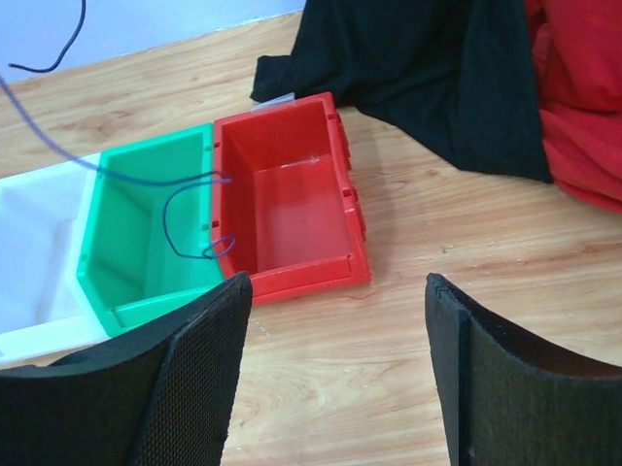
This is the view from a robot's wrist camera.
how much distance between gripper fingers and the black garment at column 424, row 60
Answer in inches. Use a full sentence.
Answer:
The distance separating the black garment at column 424, row 60 from the fingertips is 14.6 inches.
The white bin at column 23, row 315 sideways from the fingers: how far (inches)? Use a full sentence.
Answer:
The sideways correction needed to align the end effector with the white bin is 12.9 inches to the left.
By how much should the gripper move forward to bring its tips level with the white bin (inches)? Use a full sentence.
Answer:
Along where the gripper points, the separation between its tips and the white bin is 4.8 inches.
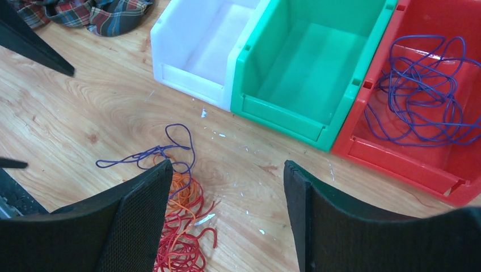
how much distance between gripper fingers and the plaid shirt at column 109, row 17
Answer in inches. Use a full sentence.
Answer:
The distance separating the plaid shirt from the fingertips is 15.6 inches.
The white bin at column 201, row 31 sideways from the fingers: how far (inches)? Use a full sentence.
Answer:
The sideways correction needed to align the end effector with the white bin at column 201, row 31 is 2.0 inches to the left.
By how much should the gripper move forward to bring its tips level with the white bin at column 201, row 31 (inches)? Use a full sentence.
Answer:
Along where the gripper points, the separation between its tips and the white bin at column 201, row 31 is 10.7 inches.
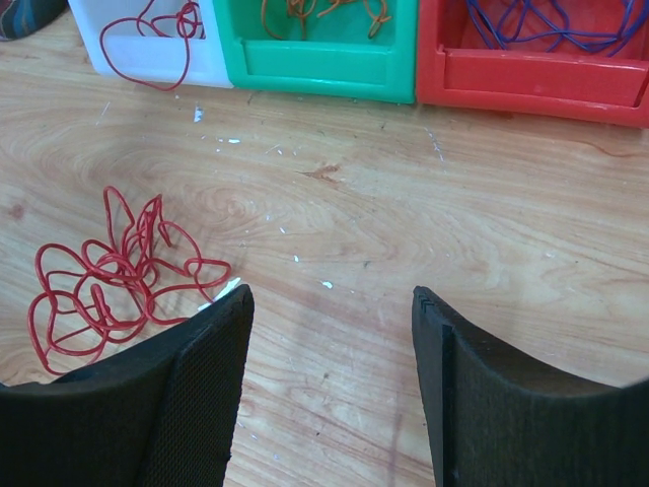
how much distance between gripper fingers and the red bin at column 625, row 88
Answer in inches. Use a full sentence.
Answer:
The distance separating the red bin at column 625, row 88 from the fingertips is 6.5 inches.
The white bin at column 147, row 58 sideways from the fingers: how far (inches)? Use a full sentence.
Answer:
The sideways correction needed to align the end effector with the white bin at column 147, row 58 is 5.2 inches to the left.
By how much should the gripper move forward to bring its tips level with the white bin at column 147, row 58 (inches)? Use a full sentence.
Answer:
Along where the gripper points, the separation between its tips and the white bin at column 147, row 58 is 8.0 inches.
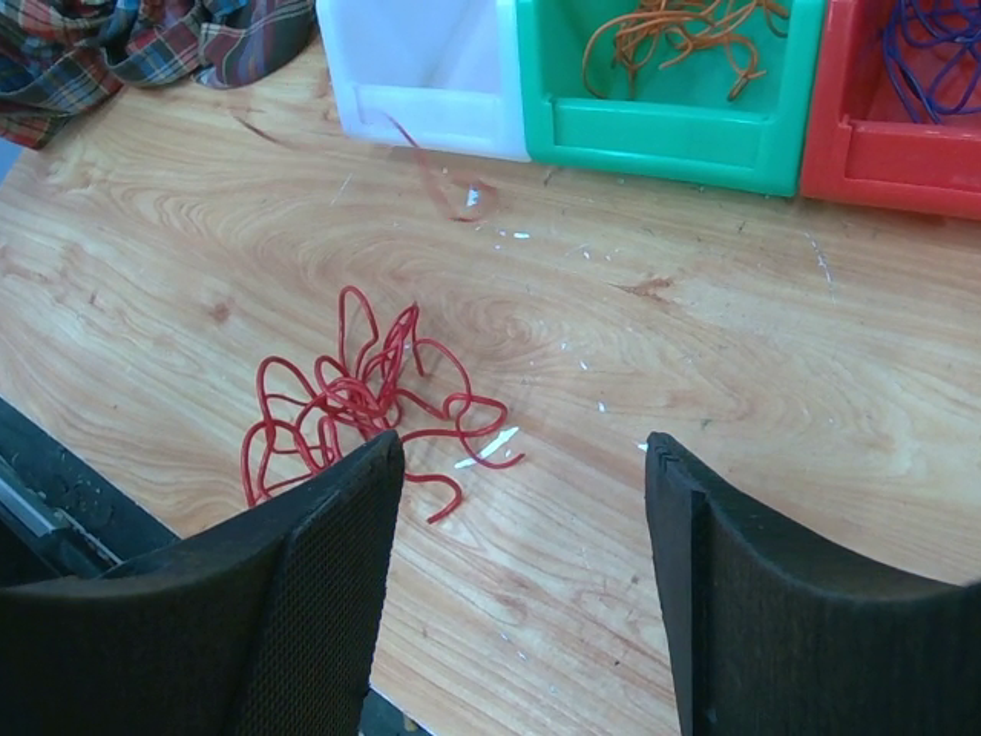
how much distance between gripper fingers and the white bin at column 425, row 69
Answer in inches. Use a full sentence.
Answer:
The distance separating the white bin from the fingertips is 12.2 inches.
